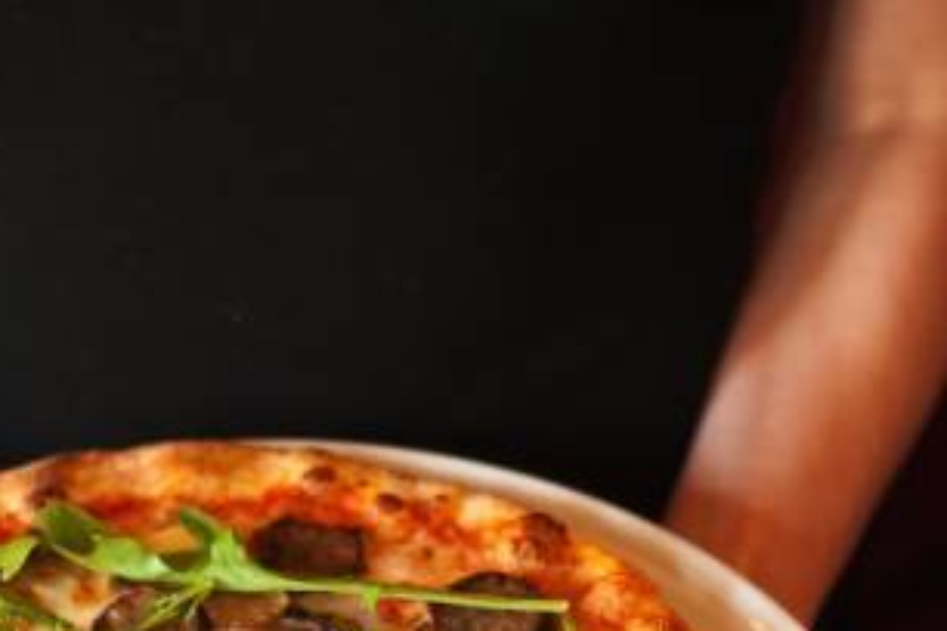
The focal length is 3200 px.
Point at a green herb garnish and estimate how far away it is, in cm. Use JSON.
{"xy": [227, 564], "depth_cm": 84.2}
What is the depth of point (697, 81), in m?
0.89
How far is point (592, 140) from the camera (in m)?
0.89
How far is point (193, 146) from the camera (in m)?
0.88
